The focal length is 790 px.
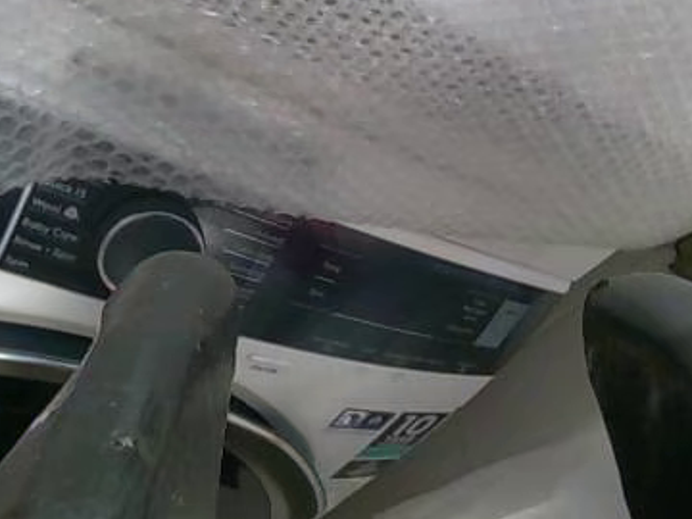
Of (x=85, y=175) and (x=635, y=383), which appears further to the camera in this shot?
(x=85, y=175)

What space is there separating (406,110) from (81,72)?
125mm

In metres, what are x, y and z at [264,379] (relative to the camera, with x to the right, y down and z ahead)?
(-0.049, 0.071, 0.460)

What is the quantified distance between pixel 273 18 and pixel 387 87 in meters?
0.055

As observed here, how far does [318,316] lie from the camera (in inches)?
17.23

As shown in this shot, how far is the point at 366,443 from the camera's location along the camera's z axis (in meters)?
0.567

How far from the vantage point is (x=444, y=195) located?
1.202 ft

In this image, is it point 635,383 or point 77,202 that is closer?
point 635,383

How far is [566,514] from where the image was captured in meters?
0.510

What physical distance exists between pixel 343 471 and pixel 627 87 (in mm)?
385

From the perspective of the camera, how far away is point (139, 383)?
6.7 cm

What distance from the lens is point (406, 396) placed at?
1.747 ft

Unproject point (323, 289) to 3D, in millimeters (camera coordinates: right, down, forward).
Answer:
(-13, 17, 424)

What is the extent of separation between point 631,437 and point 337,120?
239 mm

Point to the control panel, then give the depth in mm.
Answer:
[300,271], 409 mm

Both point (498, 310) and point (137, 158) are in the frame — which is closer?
point (137, 158)

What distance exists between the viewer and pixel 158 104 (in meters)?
0.298

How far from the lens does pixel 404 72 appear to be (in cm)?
28.9
